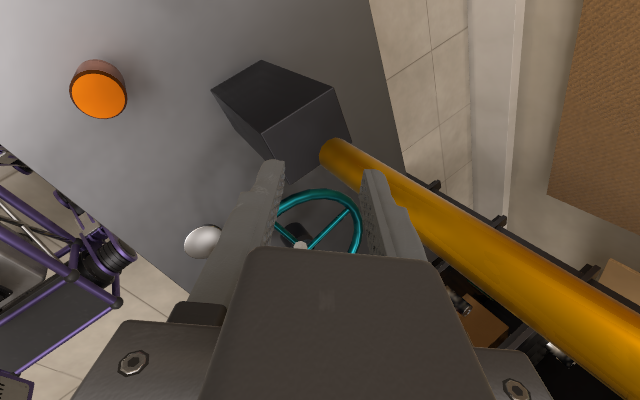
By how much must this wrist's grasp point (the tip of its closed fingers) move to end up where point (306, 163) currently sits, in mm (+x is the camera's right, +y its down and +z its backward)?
(-18, -33, -216)

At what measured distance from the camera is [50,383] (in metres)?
1.53

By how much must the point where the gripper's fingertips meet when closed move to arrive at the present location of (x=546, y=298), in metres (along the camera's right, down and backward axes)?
(0.112, 0.061, 0.011)

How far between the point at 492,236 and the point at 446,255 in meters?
0.03

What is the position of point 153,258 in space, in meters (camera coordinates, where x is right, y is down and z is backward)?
(-0.315, 0.111, -0.595)

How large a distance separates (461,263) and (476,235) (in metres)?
0.02

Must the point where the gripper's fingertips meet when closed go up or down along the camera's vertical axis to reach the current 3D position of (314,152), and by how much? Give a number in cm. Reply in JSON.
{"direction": "up", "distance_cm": 4.7}

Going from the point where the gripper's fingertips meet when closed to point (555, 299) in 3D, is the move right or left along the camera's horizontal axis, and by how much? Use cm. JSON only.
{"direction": "right", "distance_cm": 11.5}

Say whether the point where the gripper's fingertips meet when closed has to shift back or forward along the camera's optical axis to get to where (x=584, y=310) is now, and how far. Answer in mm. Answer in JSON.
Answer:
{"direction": "back", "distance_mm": 21}

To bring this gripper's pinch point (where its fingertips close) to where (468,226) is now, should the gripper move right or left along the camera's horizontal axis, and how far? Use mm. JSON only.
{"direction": "right", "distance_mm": 92}

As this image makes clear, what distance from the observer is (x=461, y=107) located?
6.879 ft

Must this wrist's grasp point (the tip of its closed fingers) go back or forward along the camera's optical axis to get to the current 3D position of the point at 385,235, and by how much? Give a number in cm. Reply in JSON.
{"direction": "back", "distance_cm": 5.5}

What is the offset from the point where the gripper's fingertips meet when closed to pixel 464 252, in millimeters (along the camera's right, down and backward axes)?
(87, 43, -24)

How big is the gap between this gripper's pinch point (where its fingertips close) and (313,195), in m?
0.35

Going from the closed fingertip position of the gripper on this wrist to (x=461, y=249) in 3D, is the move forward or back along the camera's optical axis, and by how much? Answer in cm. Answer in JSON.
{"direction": "forward", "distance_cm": 2.6}

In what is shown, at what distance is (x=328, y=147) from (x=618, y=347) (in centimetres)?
24.6

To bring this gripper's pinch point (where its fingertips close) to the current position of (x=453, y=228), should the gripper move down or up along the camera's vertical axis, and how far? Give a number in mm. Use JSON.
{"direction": "down", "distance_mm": 30}

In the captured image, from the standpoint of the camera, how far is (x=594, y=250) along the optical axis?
7.022 ft

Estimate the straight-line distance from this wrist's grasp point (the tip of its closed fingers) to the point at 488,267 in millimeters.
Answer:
108

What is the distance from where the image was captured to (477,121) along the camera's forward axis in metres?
2.16
